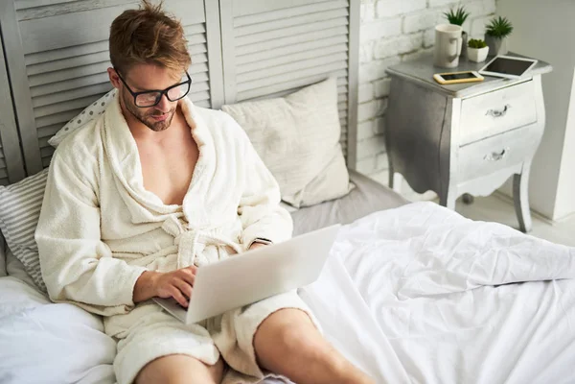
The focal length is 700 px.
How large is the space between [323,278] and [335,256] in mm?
100

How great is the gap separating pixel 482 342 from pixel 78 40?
1302mm

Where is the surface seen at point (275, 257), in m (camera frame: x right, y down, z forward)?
(-0.02, 0.13, 1.40)

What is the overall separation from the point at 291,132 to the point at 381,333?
87 cm

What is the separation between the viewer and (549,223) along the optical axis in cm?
282

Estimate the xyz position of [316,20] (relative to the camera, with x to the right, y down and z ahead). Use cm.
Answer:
(10, -56, 232)

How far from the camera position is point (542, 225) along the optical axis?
2811 mm

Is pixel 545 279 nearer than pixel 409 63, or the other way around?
pixel 545 279

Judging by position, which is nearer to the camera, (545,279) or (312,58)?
(545,279)

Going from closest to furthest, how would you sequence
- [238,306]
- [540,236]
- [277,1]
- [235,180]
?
[238,306] < [235,180] < [277,1] < [540,236]

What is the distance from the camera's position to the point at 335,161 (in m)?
2.37

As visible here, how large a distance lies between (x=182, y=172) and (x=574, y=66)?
5.12 ft

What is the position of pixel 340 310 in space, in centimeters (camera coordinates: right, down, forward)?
(12, 28, 164)

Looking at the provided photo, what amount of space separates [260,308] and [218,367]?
0.15 m

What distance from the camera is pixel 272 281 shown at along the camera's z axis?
1503mm

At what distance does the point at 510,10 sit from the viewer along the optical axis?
2.74 meters

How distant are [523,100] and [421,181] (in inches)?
17.8

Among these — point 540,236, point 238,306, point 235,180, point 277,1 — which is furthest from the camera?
point 540,236

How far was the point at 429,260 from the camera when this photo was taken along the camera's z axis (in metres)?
1.83

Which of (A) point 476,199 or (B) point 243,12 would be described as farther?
(A) point 476,199

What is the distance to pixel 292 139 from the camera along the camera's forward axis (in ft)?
7.35

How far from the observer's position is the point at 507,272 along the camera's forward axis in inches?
68.0

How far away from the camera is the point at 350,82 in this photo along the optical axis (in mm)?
2479
